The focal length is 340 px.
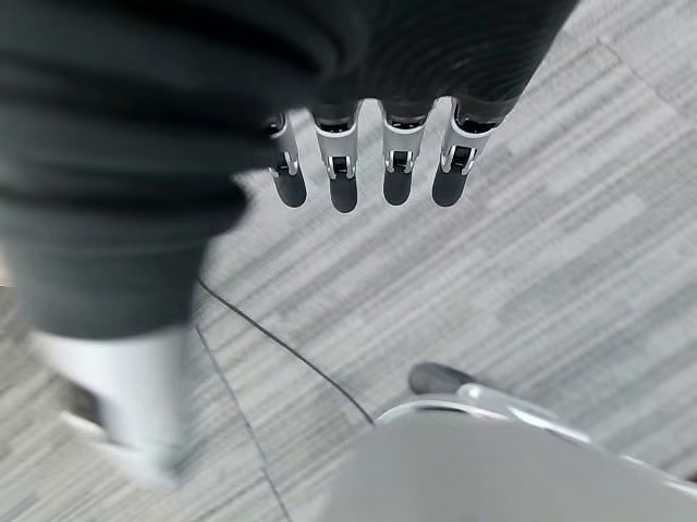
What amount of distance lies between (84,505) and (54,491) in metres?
0.085

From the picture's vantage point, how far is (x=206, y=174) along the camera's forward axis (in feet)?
0.202

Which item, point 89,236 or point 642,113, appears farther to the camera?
point 642,113

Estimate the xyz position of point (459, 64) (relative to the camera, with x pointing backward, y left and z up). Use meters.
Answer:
(-0.069, -0.026, 0.043)

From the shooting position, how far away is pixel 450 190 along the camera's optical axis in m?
0.164

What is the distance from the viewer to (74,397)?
99 mm

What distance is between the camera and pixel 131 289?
0.075 m

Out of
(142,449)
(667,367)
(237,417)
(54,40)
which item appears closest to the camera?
(54,40)

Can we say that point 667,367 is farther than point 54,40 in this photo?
Yes

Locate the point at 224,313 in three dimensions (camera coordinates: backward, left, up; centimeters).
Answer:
(-68.7, 21.3, -7.4)

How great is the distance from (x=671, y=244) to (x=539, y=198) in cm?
19.9

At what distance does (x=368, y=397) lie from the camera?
0.596 m

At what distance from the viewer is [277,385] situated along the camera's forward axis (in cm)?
64.0

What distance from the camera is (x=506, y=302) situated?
22.27 inches

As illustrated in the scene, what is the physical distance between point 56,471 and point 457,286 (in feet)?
2.999

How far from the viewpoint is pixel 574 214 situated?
55.9 cm

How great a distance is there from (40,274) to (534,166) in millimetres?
676

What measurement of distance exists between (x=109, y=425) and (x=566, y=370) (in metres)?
0.617

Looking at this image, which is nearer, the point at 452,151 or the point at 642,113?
the point at 452,151

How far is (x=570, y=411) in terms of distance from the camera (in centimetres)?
52.6

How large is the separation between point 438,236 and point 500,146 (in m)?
0.189

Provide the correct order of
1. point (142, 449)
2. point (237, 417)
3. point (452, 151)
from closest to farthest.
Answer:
point (142, 449) → point (452, 151) → point (237, 417)

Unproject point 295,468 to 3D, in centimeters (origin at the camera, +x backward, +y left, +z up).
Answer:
(-61.1, 6.3, -34.0)
